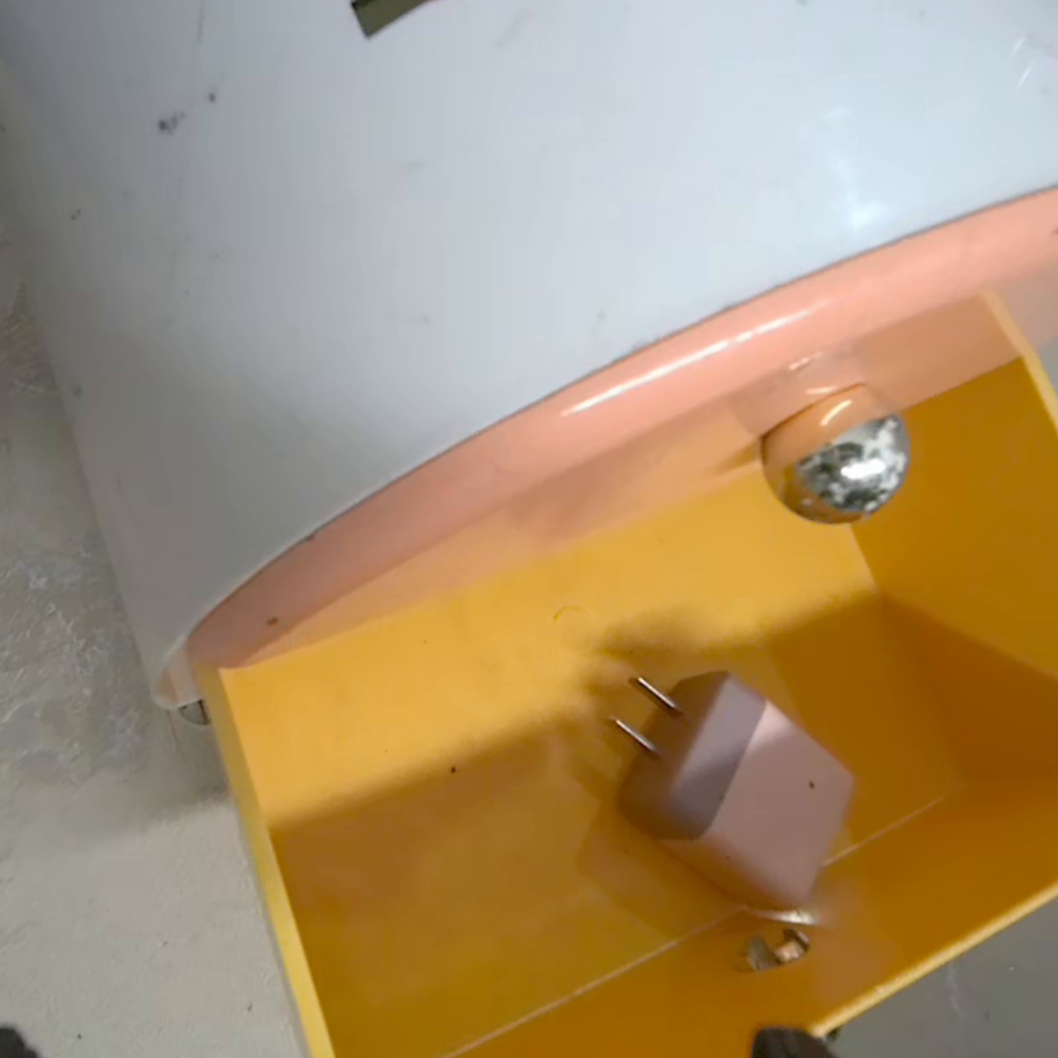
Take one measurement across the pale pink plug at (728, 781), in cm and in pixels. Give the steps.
Physical size ≈ 4.6 cm
Opposite edges: (679, 856), (777, 709)
Size in pixels = √((777 − 679)² + (856 − 709)²) = 177 px
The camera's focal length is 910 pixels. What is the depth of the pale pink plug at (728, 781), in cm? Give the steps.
Depth = focal length × physical size / size in pixels = 910 × 4.6 / 177 = 23.6 cm
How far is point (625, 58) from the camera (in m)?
0.118
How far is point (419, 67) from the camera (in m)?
0.123
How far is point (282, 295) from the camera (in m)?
0.130
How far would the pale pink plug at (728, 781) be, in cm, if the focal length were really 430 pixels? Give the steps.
Depth = focal length × physical size / size in pixels = 430 × 4.6 / 177 = 11.2 cm
